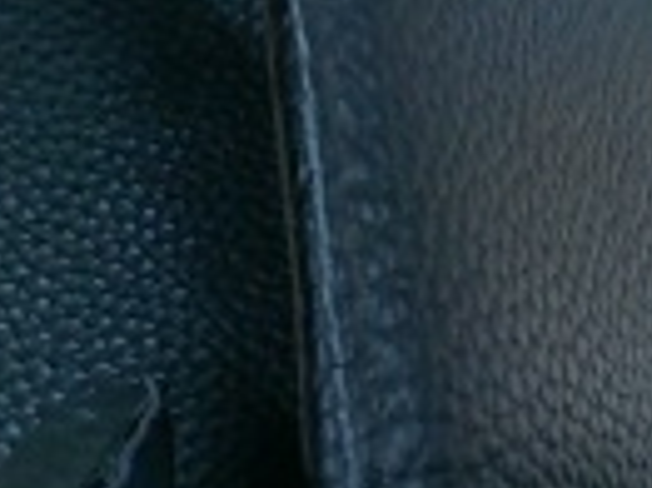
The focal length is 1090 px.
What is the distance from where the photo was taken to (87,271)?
10.8 centimetres

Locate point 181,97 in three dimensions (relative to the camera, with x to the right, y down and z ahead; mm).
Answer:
(-15, -15, 116)

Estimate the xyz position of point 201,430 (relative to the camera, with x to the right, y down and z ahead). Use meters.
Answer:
(-0.011, 0.017, 0.100)

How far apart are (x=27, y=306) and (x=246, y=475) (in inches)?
1.05

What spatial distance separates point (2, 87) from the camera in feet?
0.381

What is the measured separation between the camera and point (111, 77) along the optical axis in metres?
0.117

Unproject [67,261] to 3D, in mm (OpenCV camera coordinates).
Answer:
(-25, 2, 108)

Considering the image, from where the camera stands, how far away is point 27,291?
0.106 meters

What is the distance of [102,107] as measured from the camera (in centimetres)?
11.5

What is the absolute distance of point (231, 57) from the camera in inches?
4.67

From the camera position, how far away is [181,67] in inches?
4.63

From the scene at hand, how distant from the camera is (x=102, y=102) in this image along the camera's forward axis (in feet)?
0.379

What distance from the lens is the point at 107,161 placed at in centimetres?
11.3
